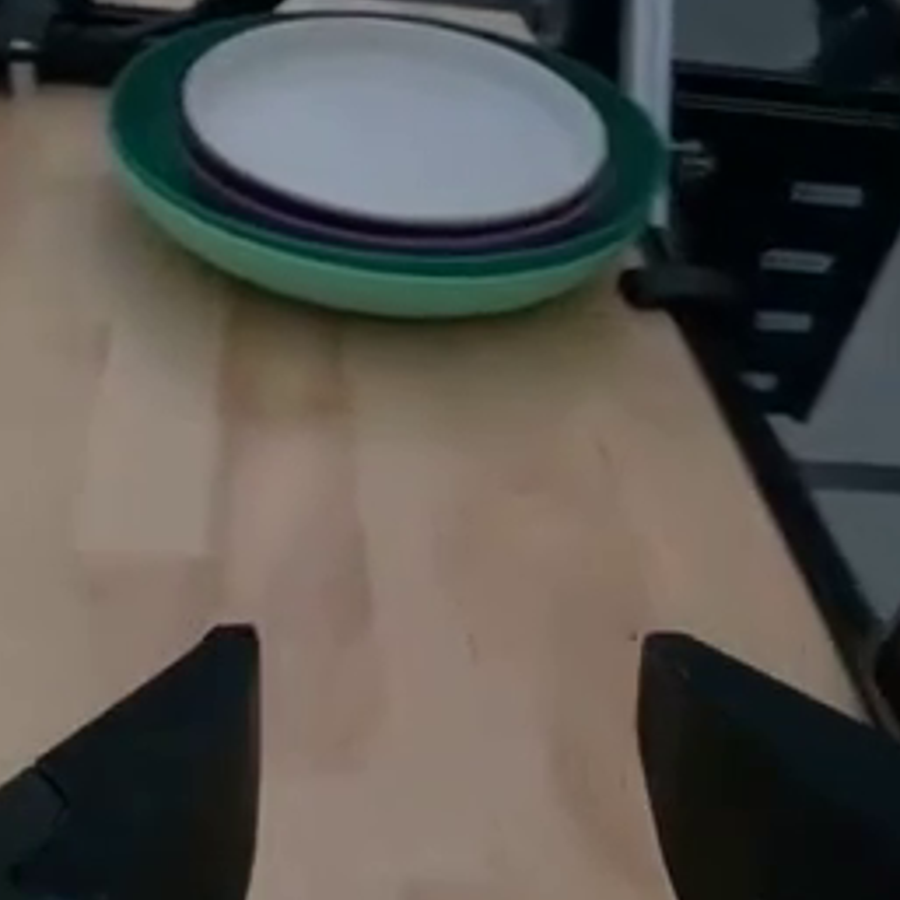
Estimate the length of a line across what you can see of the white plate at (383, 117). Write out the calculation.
True size ≈ 18.7 cm
Edge pixels: (190, 122), (604, 122)
Size in pixels = 604 - 190 = 414 px
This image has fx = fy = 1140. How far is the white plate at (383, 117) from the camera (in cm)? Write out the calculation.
Depth = focal length · true size / size in pixels = 1140 · 18.7 / 414 = 51.5 cm
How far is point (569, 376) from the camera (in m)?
0.468
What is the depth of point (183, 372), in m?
0.435
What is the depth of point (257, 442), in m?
0.408
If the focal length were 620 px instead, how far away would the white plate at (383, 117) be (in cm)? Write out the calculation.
Depth = focal length · true size / size in pixels = 620 · 18.7 / 414 = 28.0 cm
